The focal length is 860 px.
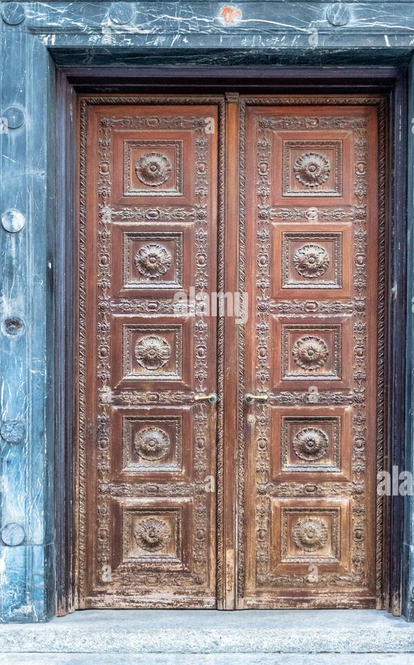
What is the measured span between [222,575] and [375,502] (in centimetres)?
106

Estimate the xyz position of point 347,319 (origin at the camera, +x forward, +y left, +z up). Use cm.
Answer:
(541, -88, 8)

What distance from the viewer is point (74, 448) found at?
537 centimetres

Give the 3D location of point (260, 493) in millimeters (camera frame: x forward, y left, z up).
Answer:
(5414, -334, -1012)

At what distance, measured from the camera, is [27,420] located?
16.7ft

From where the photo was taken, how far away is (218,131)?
17.7 feet

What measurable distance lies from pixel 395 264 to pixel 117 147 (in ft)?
6.15

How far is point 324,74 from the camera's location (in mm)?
5245

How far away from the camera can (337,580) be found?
17.7 ft

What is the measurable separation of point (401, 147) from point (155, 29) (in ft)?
5.33

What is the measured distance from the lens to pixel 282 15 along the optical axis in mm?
5076

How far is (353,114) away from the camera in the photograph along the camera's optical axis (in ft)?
17.8

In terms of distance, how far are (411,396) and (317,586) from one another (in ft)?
4.44

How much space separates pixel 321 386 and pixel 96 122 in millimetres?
2182

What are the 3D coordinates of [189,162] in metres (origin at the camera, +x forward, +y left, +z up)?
(5.41, 0.11, 1.07)

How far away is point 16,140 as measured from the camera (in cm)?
509

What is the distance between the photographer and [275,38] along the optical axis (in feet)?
16.6

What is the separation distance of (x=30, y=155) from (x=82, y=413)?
1603 mm
